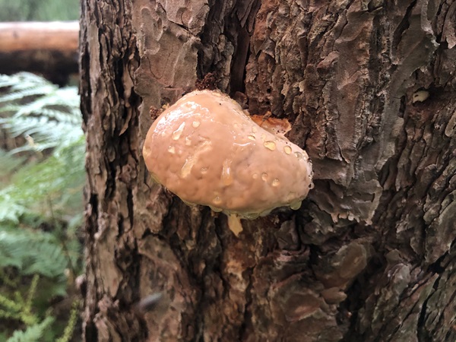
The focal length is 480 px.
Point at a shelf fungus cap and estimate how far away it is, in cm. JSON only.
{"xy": [225, 157], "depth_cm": 29.5}
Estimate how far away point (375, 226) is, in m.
0.37
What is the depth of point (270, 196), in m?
0.30
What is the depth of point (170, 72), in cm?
35.8
